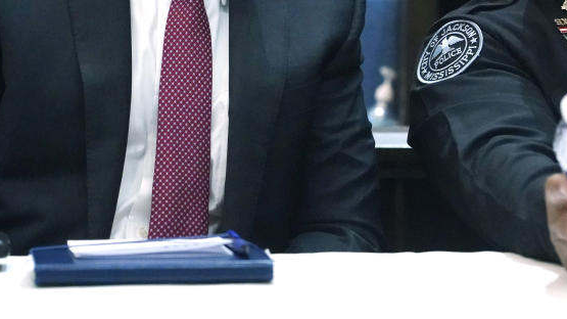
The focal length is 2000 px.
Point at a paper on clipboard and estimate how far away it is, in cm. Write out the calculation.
Position in the image: (151, 245)
Edges: (69, 247), (231, 241)
Span in pixels = sqrt((231 - 69)^2 + (247 - 241)^2) = 162 px
Physical span: about 14.7 cm
Depth = focal length * physical span / span in pixels = 2000 * 14.7 / 162 = 181.5 cm
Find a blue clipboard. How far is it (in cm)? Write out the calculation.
Position in the image: (153, 266)
Edges: (35, 270), (272, 264)
Span in pixels = sqrt((272 - 35)^2 + (270 - 264)^2) = 237 px
Physical span: about 20.9 cm
Depth = focal length * physical span / span in pixels = 2000 * 20.9 / 237 = 176.4 cm
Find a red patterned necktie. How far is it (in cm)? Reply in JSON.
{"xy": [184, 110], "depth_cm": 218.3}
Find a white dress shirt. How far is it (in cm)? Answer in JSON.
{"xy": [150, 51], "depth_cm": 220.9}
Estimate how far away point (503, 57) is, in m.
2.25
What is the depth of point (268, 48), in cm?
225.8
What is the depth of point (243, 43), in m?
2.25
